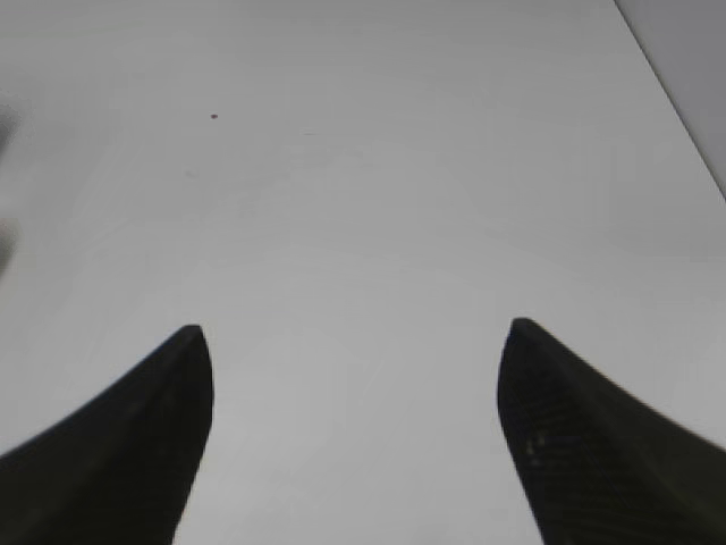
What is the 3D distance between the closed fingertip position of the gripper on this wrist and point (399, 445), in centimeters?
20.8

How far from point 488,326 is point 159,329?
208mm

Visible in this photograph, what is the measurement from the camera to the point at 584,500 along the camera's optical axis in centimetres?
8.5

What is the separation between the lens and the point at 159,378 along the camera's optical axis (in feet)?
0.305

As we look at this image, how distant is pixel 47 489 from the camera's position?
0.211 ft

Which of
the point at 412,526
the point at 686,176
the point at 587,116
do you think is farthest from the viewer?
the point at 587,116

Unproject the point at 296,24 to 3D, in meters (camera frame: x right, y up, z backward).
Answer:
(-0.068, 0.223, -0.549)

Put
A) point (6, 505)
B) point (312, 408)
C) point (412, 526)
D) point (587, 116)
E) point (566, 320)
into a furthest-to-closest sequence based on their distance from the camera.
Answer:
point (587, 116)
point (566, 320)
point (312, 408)
point (412, 526)
point (6, 505)

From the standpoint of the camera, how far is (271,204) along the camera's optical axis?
414 mm

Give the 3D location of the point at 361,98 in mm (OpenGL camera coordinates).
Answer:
(-4, 134, -484)

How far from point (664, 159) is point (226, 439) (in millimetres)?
380

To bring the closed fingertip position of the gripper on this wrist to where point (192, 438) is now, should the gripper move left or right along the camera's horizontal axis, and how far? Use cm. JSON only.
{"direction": "left", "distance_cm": 3.2}

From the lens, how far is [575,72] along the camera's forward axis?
505 mm

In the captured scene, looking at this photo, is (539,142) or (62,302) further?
(539,142)

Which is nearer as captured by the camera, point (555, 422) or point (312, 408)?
point (555, 422)

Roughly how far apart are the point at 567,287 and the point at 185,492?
1.035 feet

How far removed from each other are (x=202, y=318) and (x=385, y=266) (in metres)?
0.125

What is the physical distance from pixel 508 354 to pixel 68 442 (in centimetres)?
8.1

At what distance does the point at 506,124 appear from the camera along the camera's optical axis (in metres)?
0.464

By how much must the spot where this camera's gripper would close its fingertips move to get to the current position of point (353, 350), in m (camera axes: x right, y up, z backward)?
(-0.006, -0.035, -0.223)

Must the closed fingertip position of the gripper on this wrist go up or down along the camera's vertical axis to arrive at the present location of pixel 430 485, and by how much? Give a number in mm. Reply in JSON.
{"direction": "down", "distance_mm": 99}

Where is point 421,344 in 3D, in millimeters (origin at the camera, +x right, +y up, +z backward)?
(35, -58, -347)

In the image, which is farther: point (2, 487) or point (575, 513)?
point (575, 513)

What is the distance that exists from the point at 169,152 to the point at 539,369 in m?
0.405

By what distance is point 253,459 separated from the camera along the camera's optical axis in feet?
1.007

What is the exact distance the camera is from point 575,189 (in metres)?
0.422

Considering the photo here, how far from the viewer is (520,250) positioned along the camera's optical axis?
38.9 cm
